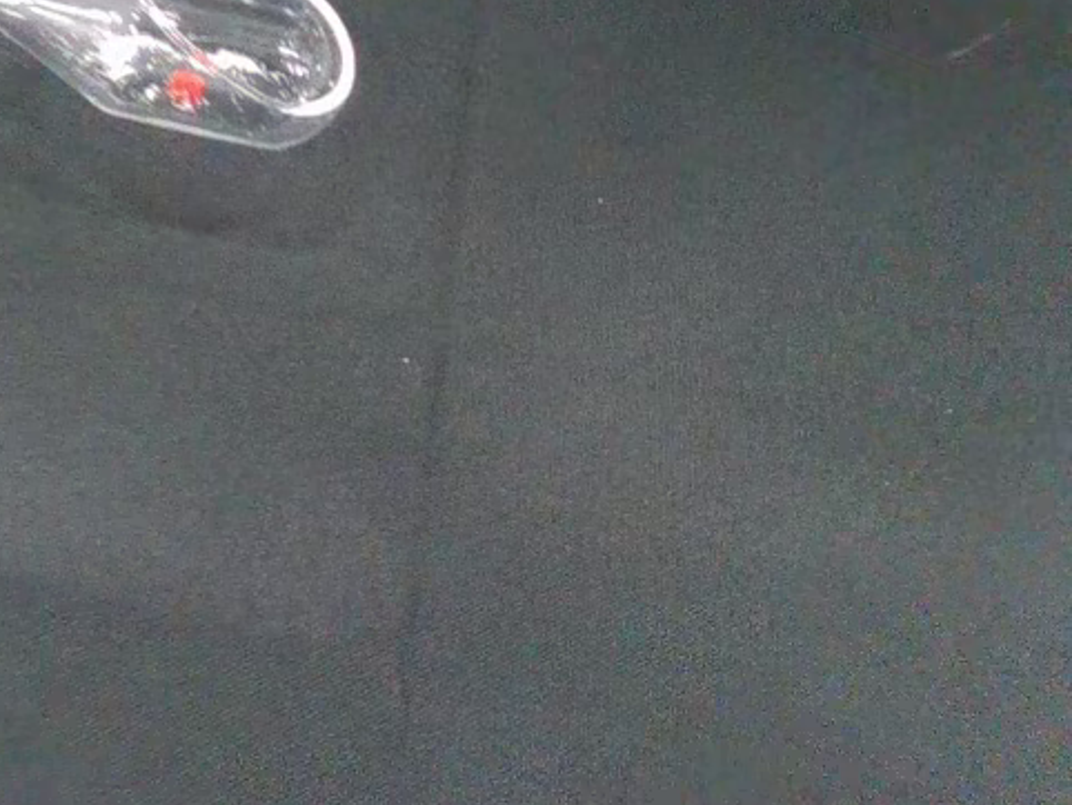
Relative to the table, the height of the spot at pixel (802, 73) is 0in.
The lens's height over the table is 9in.
